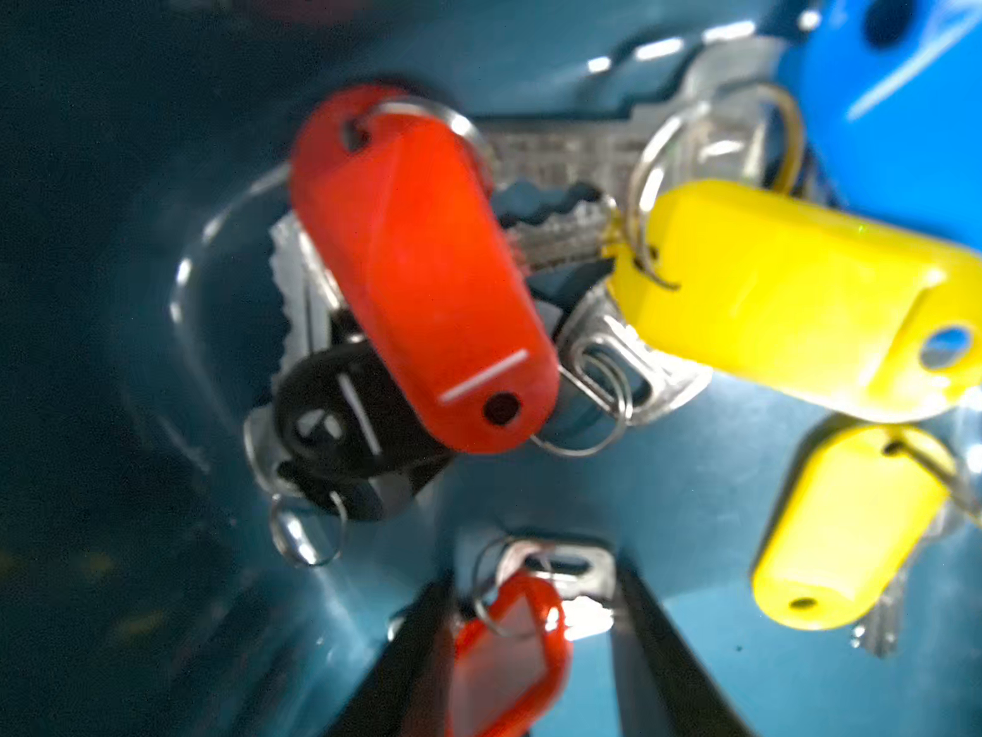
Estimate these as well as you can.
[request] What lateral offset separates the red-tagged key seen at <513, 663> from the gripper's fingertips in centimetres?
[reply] left 0.2 centimetres
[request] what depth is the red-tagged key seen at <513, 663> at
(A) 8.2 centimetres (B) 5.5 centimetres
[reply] A
